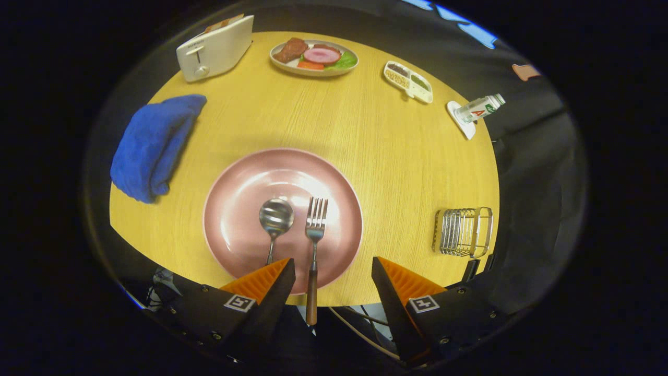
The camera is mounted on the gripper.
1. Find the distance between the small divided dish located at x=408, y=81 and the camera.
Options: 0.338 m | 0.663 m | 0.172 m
0.338 m
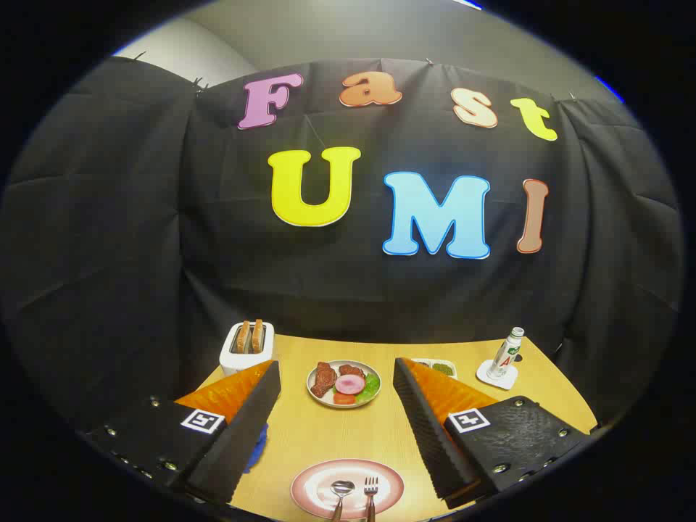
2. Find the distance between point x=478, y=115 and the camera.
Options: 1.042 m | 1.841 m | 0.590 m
0.590 m
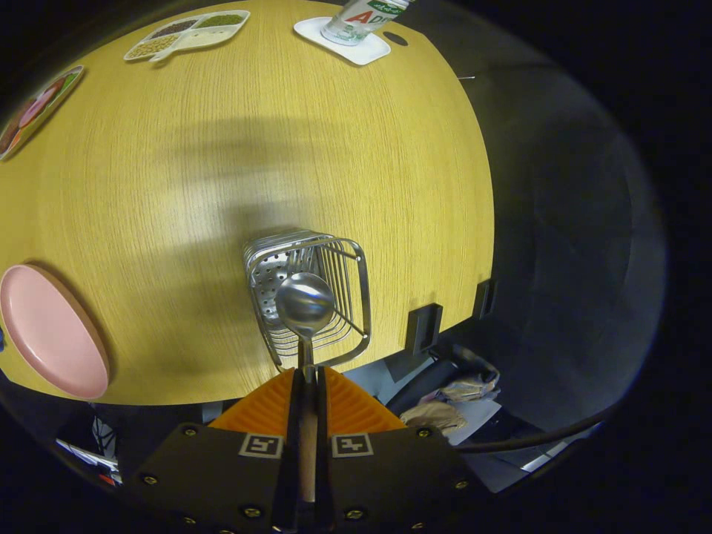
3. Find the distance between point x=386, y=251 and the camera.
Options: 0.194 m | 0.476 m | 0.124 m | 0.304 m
0.304 m
